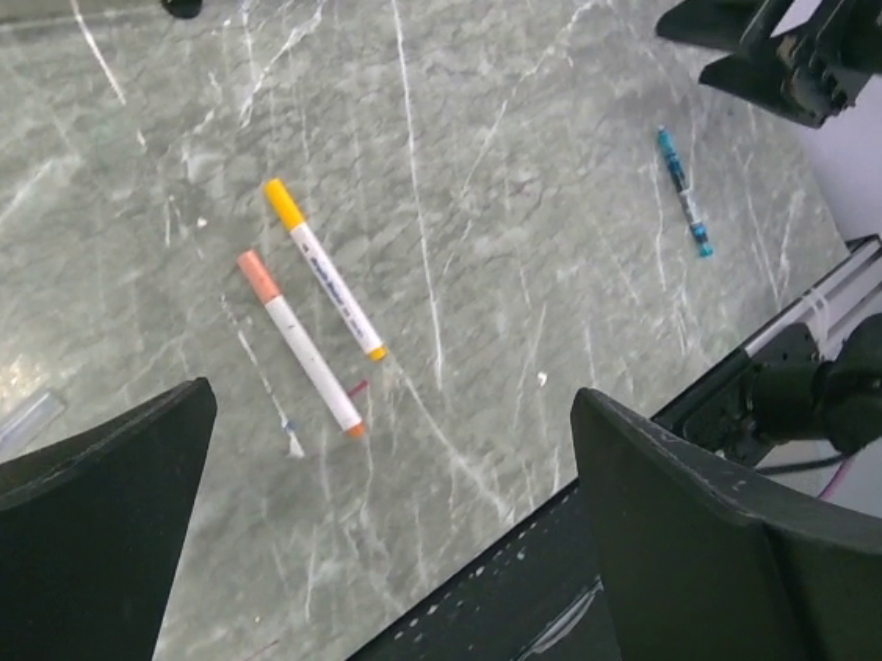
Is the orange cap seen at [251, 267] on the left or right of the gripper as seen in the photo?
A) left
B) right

A)

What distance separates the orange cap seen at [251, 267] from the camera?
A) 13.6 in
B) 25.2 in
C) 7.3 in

A)

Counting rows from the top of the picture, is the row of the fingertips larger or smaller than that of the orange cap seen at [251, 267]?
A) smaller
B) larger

B)

